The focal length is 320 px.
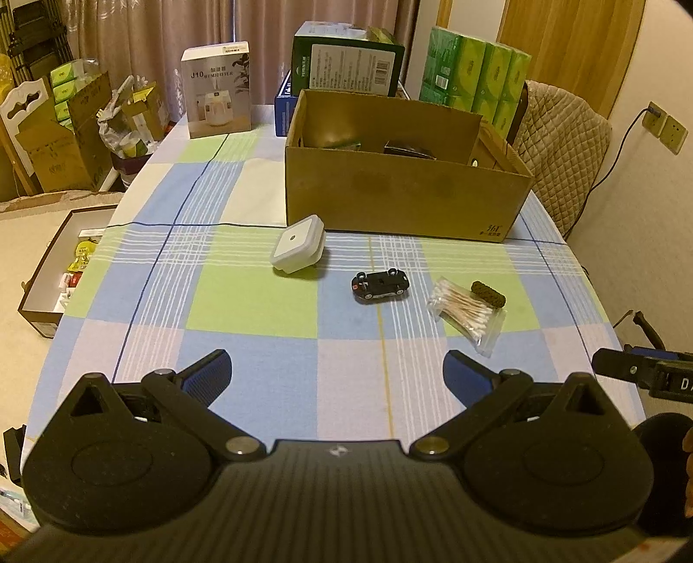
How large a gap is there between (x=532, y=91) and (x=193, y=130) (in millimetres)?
814

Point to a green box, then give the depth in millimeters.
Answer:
(346, 65), 496 millimeters

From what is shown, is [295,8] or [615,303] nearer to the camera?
[615,303]

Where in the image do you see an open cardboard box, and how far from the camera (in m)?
[402, 203], 0.406 m

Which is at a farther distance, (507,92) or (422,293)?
(507,92)

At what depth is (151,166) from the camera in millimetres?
514

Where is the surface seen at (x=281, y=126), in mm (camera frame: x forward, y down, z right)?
(591, -298, -115)

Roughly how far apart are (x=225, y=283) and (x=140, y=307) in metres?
0.112

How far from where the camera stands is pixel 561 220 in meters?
0.909

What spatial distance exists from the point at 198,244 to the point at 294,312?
170 millimetres

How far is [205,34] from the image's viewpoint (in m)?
1.139

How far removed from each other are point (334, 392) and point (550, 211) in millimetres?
977

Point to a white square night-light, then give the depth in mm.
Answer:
[298, 249], 353 mm

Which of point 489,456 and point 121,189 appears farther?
point 121,189

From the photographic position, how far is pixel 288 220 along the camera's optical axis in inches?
16.87

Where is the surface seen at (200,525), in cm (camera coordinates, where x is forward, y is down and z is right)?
(3.6, 4.0, -2.2)

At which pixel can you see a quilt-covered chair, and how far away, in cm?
[558, 143], 72.5 cm

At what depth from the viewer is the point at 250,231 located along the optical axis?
0.432 m

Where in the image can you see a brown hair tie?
[488,295]

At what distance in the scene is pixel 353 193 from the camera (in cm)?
39.3

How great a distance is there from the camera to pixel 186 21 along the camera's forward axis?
1050 mm

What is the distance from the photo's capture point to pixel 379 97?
482 millimetres

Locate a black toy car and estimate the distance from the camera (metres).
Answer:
[380, 284], 0.367 metres
